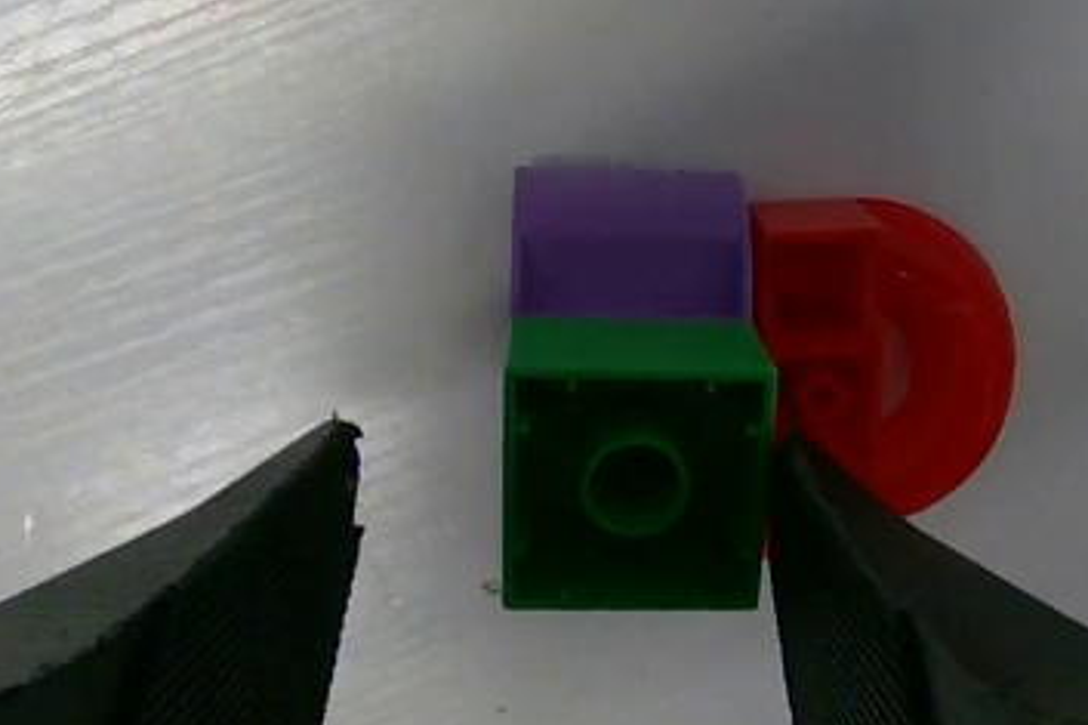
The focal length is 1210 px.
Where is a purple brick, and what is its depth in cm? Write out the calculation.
Position in the image: (630, 236)
Edges: (513, 243), (747, 243)
Apparent size = 747 − 513 = 234 px
Real size ≈ 3.0 cm
Distance from the camera = focal length × real size ÷ apparent size = 1210 × 3.0 ÷ 234 = 15.5 cm
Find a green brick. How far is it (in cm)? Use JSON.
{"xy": [636, 464], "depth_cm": 14.7}
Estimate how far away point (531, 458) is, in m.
0.144
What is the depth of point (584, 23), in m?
0.168
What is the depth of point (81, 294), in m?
0.176
